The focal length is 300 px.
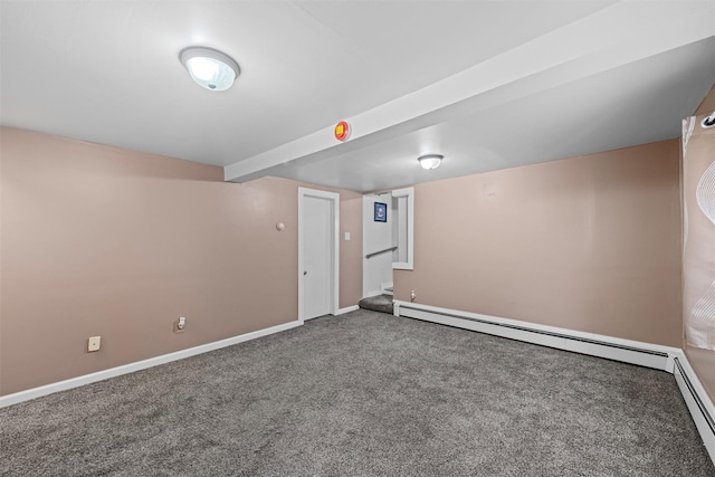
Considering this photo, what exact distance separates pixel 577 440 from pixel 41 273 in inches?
171

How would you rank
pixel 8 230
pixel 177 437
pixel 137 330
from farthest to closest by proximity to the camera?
pixel 137 330 → pixel 8 230 → pixel 177 437

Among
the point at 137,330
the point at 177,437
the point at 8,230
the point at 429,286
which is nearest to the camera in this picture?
the point at 177,437

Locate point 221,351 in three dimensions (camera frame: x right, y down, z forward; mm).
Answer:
(-1634, 1358, 3590)

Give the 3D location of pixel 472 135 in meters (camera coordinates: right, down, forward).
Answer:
(1.04, -0.93, 2.71)

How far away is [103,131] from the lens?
2578mm

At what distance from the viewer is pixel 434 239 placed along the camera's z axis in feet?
15.6

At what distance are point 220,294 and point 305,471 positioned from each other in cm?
259

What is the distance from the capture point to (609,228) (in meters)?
3.25

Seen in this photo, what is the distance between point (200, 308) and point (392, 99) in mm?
3190

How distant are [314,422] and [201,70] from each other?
2.34 m

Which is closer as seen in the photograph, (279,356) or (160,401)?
(160,401)

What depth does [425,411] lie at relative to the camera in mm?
2277

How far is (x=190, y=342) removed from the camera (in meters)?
3.49

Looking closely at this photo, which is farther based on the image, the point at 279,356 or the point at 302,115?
the point at 279,356

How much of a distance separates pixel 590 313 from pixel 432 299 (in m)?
2.00

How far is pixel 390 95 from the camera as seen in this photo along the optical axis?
195 centimetres

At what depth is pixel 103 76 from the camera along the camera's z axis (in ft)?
5.65

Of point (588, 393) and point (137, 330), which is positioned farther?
point (137, 330)

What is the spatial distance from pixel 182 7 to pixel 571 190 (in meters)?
3.97

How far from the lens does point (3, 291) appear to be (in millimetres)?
2436

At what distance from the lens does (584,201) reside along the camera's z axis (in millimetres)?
3408

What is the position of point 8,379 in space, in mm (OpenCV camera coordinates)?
(-2870, 1157, 2451)
